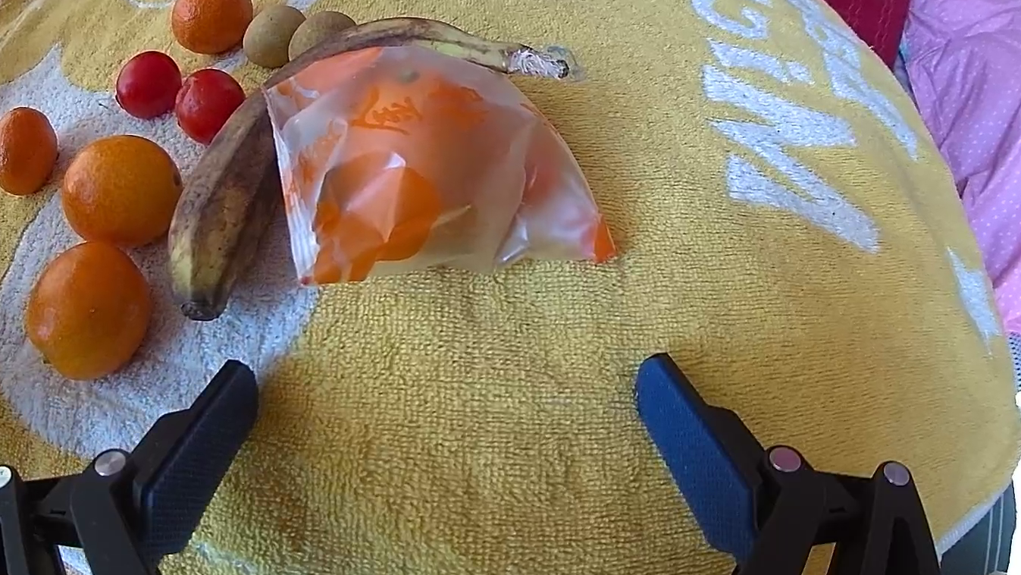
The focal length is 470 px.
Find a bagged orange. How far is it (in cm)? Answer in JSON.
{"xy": [412, 158], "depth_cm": 9.0}
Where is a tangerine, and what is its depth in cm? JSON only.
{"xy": [89, 309], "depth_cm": 9.4}
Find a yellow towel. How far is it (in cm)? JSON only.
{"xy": [450, 501], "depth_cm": 9.0}
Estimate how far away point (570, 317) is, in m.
0.116
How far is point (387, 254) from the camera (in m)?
0.091
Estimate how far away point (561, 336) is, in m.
0.113
